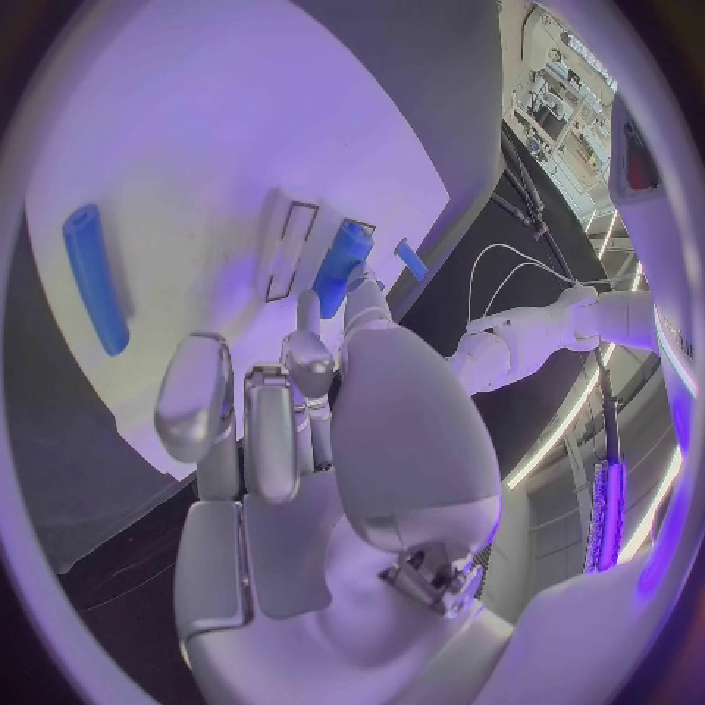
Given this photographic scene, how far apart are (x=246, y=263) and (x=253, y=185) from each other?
3.7 centimetres

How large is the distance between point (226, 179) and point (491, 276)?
787 mm

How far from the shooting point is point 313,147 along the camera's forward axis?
7.8cm

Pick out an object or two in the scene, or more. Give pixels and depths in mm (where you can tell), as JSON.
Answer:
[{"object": "blue block", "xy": [341, 265], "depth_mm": 121}, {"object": "blue cylinder", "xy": [94, 278]}]

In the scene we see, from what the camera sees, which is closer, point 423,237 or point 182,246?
point 182,246

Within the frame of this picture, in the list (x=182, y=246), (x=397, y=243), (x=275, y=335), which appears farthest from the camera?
(x=397, y=243)

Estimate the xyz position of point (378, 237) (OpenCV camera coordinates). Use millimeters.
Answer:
(32, -89, 179)

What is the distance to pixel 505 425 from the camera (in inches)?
31.87

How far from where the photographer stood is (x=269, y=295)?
0.386ft

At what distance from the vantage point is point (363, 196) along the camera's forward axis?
12.8cm

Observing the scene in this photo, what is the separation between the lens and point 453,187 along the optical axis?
226mm

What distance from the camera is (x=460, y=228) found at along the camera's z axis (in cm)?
44.3

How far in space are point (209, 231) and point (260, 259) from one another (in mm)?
35

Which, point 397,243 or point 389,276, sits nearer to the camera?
point 397,243

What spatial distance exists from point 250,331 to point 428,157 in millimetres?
201

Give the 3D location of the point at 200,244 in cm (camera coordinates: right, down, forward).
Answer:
(-6.6, -3.9, 7.1)

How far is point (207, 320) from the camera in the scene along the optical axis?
0.102 meters

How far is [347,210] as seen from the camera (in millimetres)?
128
